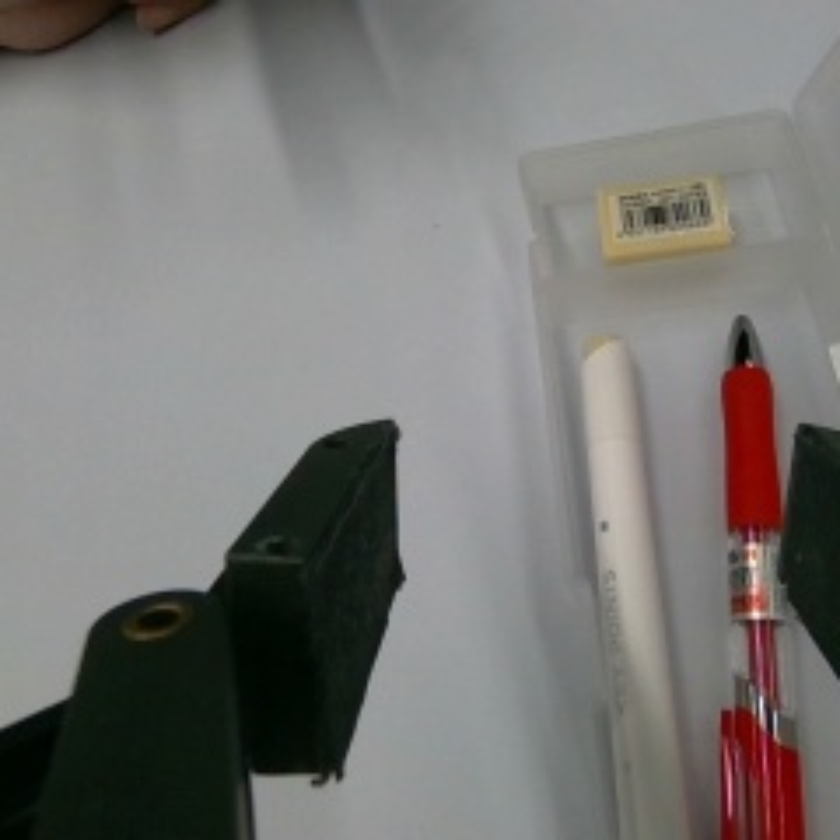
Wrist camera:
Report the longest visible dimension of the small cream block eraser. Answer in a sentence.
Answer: The maximum extent of the small cream block eraser is roughly 3 cm.
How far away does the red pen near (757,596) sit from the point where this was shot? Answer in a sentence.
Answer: The image puts the red pen near (757,596) at a depth of 15 cm.
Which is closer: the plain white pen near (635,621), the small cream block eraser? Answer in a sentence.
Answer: In the depth comparison of the plain white pen near (635,621) and the small cream block eraser, the closer one is the plain white pen.
